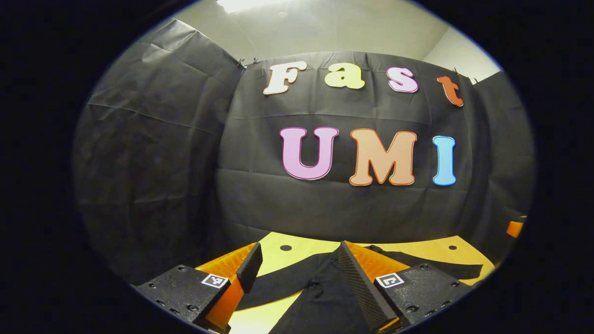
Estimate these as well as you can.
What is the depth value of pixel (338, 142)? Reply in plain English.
Roughly 71.3 cm from the viewpoint.
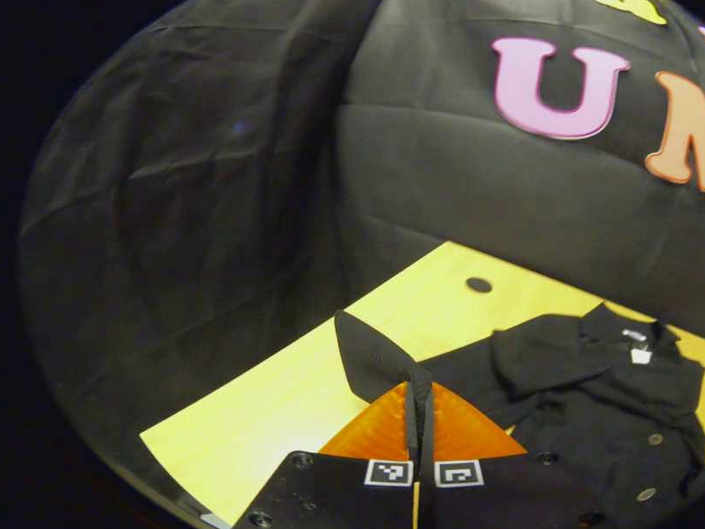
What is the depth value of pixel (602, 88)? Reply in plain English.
Roughly 26.1 cm from the viewpoint.
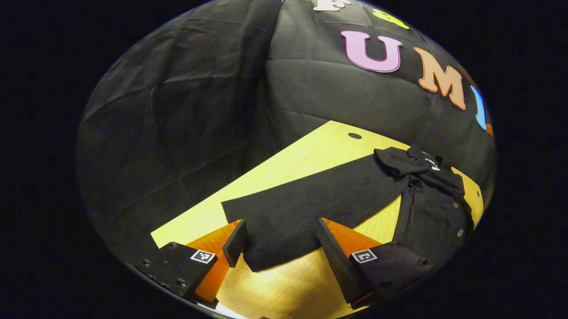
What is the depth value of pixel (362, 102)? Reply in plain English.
Roughly 51.8 cm from the viewpoint.
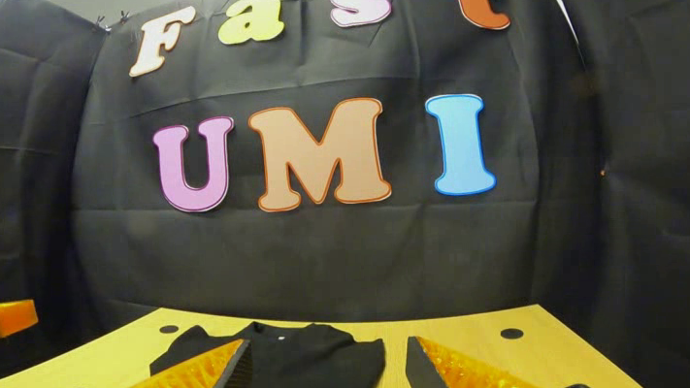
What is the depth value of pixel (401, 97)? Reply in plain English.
Roughly 80.2 cm from the viewpoint.
